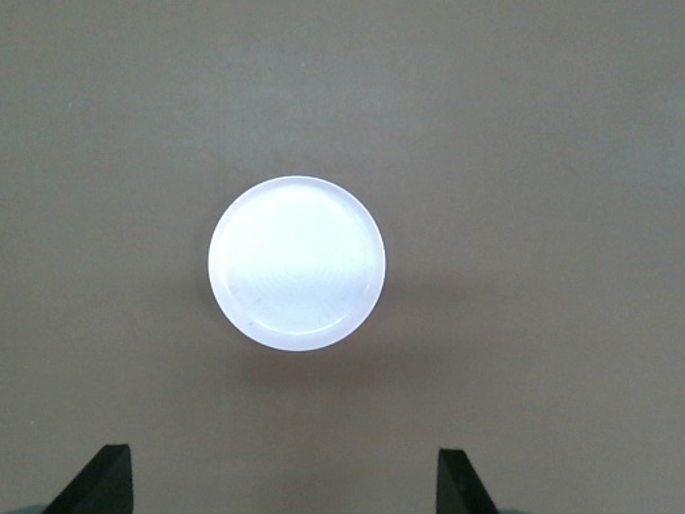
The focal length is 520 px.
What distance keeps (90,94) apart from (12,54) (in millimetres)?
85

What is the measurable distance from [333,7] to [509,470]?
21.45 inches

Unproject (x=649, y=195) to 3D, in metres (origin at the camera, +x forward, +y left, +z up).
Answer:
(0.575, -0.333, 0.066)

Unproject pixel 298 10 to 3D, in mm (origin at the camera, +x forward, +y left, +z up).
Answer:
(527, 45, 248)

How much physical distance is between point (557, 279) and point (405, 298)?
0.556 feet

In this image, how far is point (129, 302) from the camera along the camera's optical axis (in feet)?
1.808

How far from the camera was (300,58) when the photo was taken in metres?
0.533

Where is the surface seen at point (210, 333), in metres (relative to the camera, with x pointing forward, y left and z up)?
(0.561, 0.144, -0.083)

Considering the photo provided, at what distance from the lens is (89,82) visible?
522 millimetres

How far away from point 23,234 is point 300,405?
13.75 inches

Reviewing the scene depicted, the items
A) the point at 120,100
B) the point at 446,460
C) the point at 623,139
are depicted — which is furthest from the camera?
the point at 623,139

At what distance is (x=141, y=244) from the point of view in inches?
21.45

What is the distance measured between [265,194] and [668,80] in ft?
1.443

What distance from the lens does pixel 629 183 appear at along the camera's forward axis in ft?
1.877

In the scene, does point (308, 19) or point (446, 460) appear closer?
point (446, 460)

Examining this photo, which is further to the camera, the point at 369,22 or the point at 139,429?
the point at 139,429

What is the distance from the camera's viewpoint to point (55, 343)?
1.808ft

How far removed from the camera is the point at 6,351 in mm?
548

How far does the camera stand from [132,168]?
0.535m

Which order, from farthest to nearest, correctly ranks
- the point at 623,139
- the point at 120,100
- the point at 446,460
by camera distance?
the point at 623,139, the point at 120,100, the point at 446,460

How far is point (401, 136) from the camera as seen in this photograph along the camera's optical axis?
0.550 m

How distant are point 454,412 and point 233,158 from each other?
1.219ft
